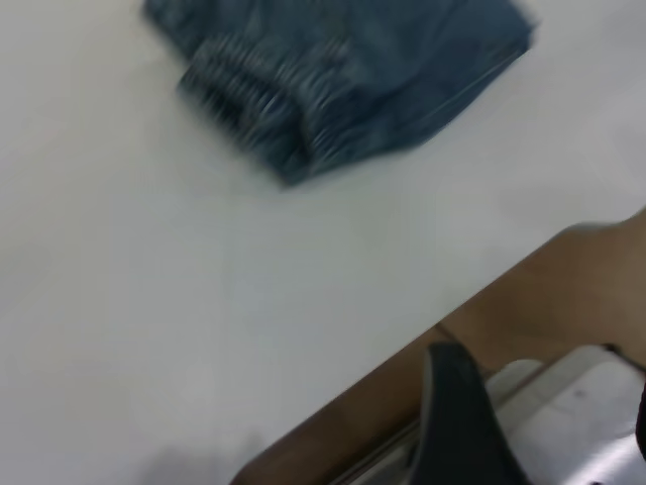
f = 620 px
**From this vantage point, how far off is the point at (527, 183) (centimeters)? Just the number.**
49.2

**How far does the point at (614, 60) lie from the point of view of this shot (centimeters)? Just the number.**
54.0

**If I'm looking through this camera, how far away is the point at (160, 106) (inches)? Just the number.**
17.9

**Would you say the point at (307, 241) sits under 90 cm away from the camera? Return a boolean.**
True

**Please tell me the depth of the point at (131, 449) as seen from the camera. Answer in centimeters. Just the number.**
39.0

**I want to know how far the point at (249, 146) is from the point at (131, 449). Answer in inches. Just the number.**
8.5

